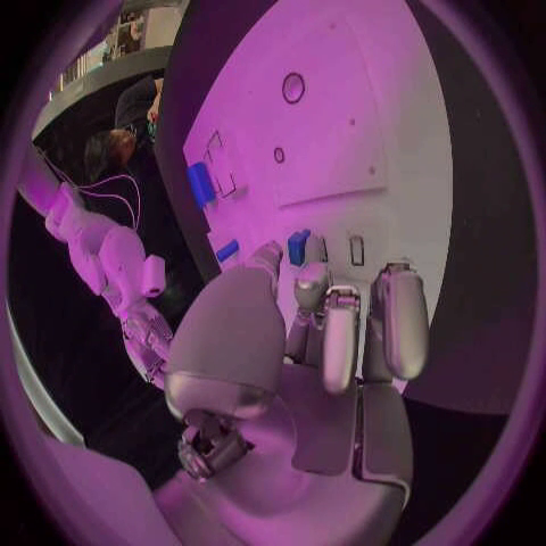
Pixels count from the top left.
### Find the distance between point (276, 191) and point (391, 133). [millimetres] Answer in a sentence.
The distance from point (276, 191) to point (391, 133) is 114 millimetres.

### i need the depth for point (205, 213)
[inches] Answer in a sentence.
Point (205, 213) is at a depth of 11.7 inches.

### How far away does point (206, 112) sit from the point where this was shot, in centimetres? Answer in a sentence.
Point (206, 112) sits 17.1 centimetres from the camera.

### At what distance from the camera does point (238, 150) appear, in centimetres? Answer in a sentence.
Point (238, 150) sits 16.5 centimetres from the camera.

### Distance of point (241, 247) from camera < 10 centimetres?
no

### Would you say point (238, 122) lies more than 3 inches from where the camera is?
yes

